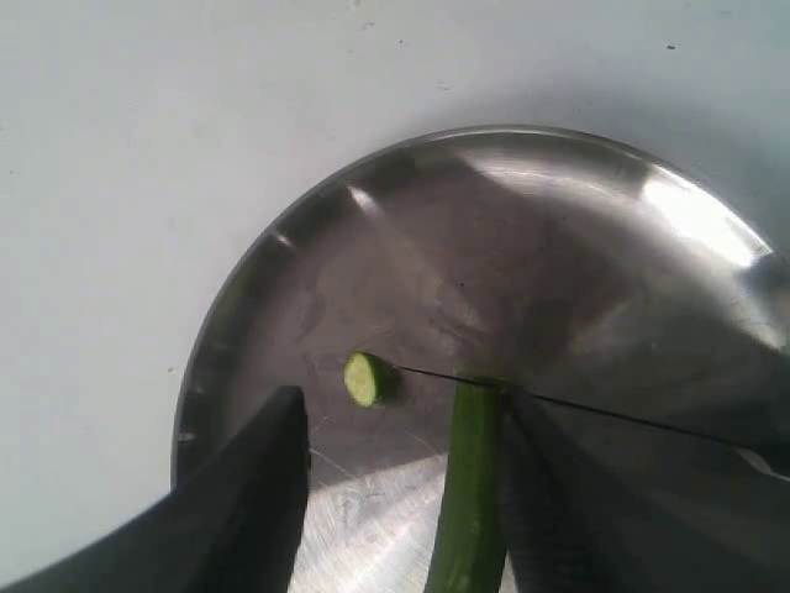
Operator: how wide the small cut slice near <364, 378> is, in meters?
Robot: roughly 0.022 meters
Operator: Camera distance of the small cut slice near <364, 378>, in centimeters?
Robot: 24.6 centimeters from the camera.
